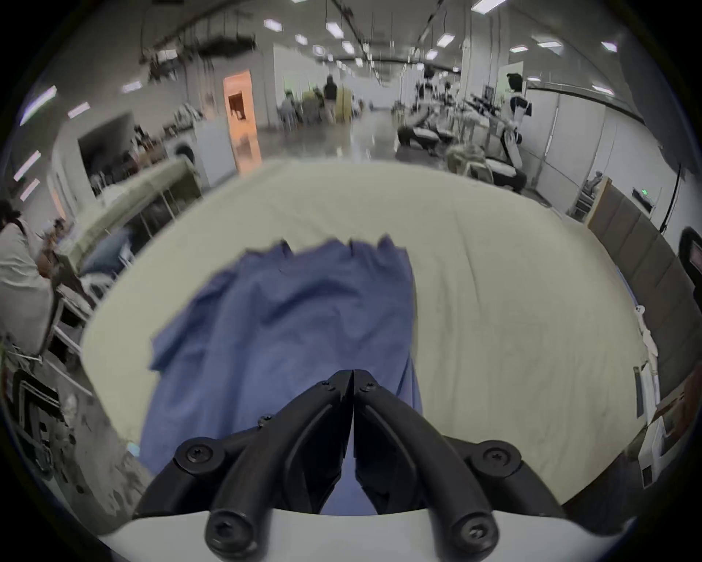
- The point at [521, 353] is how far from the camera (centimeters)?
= 24.3
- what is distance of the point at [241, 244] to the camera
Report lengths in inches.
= 16.4
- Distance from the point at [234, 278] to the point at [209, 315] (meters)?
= 0.079
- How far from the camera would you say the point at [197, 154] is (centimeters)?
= 152.9
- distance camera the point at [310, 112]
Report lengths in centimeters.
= 463.0
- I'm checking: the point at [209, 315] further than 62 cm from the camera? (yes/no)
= No
